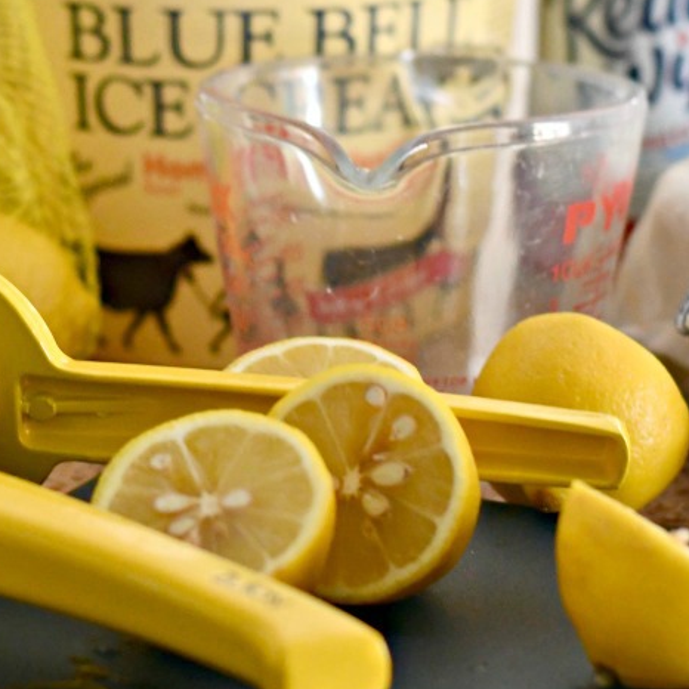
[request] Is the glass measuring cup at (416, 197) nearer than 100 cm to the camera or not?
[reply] Yes.
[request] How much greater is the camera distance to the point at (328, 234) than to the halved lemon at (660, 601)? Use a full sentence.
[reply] The extra depth of the point at (328, 234) over the halved lemon at (660, 601) is 17 cm.
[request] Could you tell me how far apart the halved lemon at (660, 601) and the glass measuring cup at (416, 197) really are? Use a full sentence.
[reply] As the crow flies, the halved lemon at (660, 601) to the glass measuring cup at (416, 197) is 19 cm.
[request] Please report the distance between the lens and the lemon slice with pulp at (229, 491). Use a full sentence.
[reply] The picture puts the lemon slice with pulp at (229, 491) at a depth of 61 cm.
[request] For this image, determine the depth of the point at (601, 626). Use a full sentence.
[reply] The point at (601, 626) has a depth from the camera of 59 cm.
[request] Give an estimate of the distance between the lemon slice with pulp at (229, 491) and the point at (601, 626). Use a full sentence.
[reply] The distance of the lemon slice with pulp at (229, 491) from the point at (601, 626) is about 9 cm.
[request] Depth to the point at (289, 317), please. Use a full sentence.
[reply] The point at (289, 317) appears at a camera distance of 76 cm.
